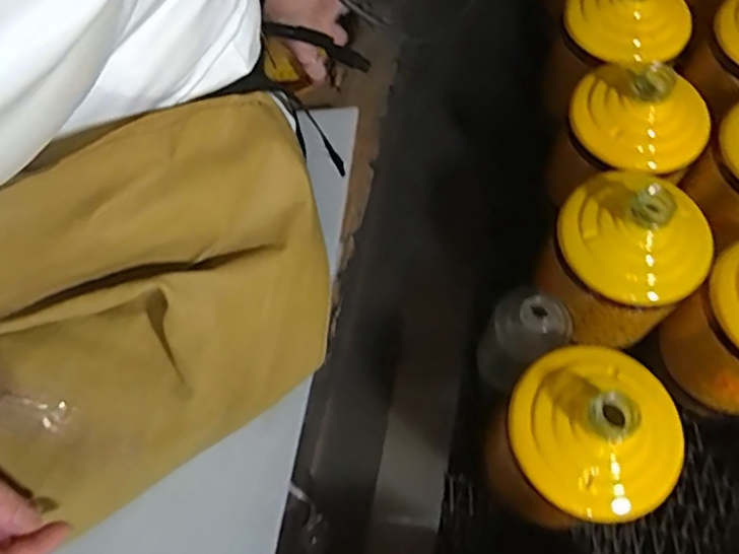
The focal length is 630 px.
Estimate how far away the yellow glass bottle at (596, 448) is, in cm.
39.7
